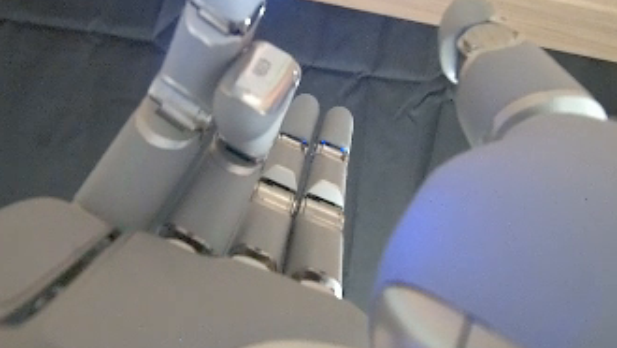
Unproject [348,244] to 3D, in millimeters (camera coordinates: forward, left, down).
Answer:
(624, -57, 95)

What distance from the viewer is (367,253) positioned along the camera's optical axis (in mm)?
629

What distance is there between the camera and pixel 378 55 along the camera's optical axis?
22.87 inches

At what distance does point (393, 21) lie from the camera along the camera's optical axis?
0.57 meters

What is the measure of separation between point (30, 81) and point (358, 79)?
0.45 m

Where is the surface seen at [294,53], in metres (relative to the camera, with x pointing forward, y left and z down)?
(0.569, 0.021, -0.155)

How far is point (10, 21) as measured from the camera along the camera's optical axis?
52.4cm

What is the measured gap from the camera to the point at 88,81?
0.55m

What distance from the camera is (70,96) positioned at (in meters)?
0.55

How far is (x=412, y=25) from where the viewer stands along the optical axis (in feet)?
1.89

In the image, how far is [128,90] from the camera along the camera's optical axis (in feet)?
1.83

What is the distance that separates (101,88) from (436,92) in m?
0.47

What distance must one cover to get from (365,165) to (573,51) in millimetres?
309

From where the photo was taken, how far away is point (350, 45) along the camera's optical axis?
0.57m

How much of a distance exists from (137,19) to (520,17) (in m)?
0.47

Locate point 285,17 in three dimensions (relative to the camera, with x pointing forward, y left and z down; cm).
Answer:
(55.3, 3.3, -19.5)

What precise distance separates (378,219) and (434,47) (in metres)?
0.24
